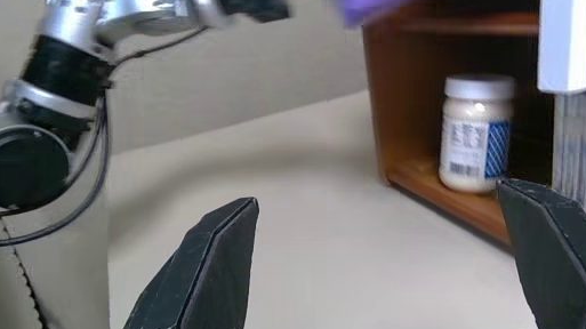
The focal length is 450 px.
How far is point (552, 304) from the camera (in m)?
0.080
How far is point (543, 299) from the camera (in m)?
0.084
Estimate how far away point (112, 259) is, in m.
0.355
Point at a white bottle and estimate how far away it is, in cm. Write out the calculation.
Location: (478, 109)
Opposite edges: (472, 192), (480, 75)
Apparent size = √((480 - 472)² + (192 - 75)²) = 117 px
True size ≈ 9.7 cm
Depth = focal length × true size / apparent size = 450 × 9.7 / 117 = 37.3 cm
